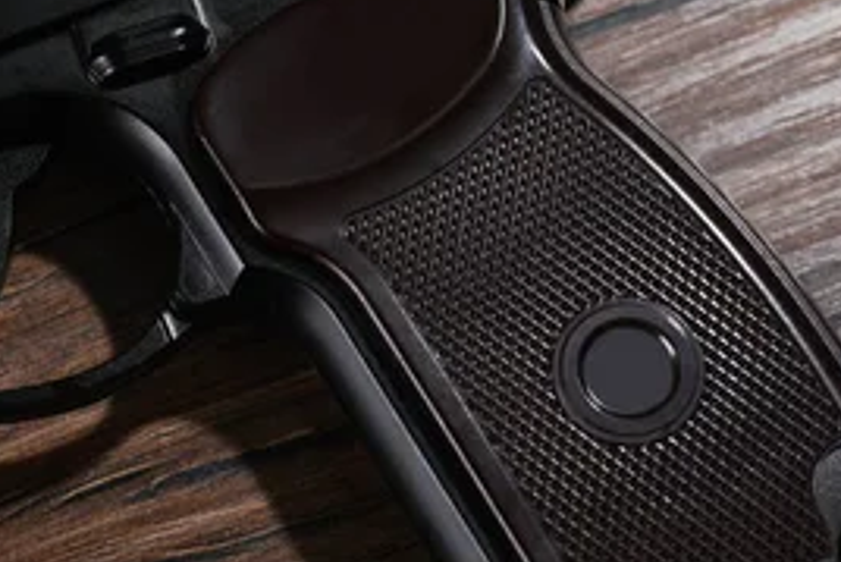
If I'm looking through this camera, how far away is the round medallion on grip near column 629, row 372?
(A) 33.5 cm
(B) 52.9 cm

(A) 33.5 cm

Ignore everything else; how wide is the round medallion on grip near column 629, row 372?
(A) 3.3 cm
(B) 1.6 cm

(B) 1.6 cm

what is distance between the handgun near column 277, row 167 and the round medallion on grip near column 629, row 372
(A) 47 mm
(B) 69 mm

(A) 47 mm

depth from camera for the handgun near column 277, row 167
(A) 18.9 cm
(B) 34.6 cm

(B) 34.6 cm

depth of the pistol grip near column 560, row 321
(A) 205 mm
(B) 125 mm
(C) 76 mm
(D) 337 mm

(D) 337 mm

